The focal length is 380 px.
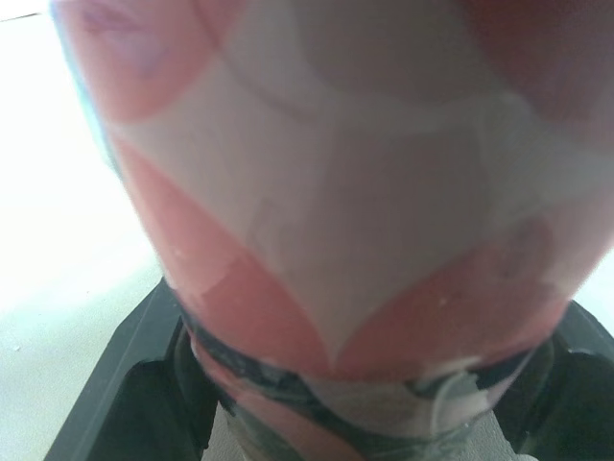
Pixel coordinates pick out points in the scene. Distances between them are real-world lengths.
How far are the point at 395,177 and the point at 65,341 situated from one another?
0.333 ft

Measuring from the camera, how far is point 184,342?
0.062 meters

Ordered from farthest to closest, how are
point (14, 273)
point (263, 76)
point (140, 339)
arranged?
point (14, 273)
point (140, 339)
point (263, 76)

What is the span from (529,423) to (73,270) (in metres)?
0.128

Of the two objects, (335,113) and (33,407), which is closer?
(335,113)

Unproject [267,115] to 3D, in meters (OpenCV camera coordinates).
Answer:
(-0.005, -0.013, 0.043)

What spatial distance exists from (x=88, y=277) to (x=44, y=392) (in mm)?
37

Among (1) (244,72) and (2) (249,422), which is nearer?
(1) (244,72)

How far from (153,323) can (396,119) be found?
0.051 metres

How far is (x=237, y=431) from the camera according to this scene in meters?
0.070

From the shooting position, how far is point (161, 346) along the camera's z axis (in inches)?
2.37

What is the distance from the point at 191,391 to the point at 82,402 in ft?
0.054

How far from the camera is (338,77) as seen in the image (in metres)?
0.040

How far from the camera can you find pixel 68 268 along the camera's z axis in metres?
0.120

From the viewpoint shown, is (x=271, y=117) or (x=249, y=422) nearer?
(x=271, y=117)

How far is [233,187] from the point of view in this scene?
4.7 cm

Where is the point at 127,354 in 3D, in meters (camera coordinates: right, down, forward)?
(-0.029, 0.020, 0.059)

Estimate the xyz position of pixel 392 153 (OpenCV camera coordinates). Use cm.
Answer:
(1.0, -0.9, 4.3)

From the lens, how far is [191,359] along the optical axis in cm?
6.4

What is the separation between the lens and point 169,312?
2.57 inches

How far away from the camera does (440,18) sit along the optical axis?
1.44 inches

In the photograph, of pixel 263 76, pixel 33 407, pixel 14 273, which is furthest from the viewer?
pixel 14 273
